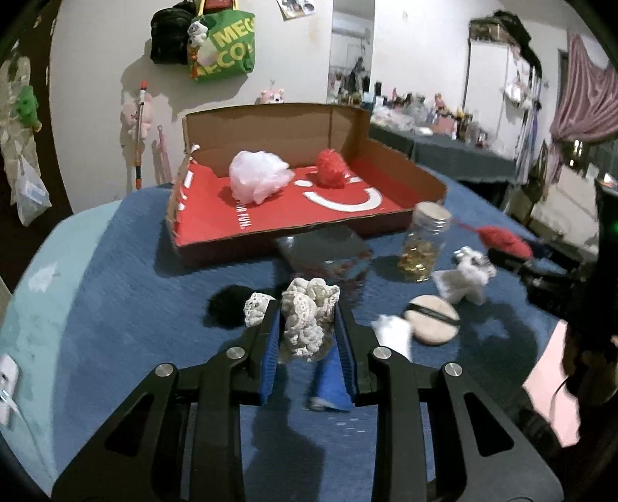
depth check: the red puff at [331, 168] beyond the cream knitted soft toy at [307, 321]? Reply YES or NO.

YES.

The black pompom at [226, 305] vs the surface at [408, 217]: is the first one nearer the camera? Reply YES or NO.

YES.

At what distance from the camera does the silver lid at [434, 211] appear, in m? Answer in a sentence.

Seen from the camera, the silver lid at [434, 211] lies at a depth of 0.210 meters.

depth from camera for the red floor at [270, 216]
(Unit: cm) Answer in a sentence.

In this image, the depth of the red floor at [270, 216] is roughly 31.8 centimeters.

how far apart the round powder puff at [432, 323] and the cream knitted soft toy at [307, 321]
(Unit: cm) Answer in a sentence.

The distance of the round powder puff at [432, 323] from the cream knitted soft toy at [307, 321] is about 13.8 centimeters.

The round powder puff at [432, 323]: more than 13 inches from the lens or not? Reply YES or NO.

NO.

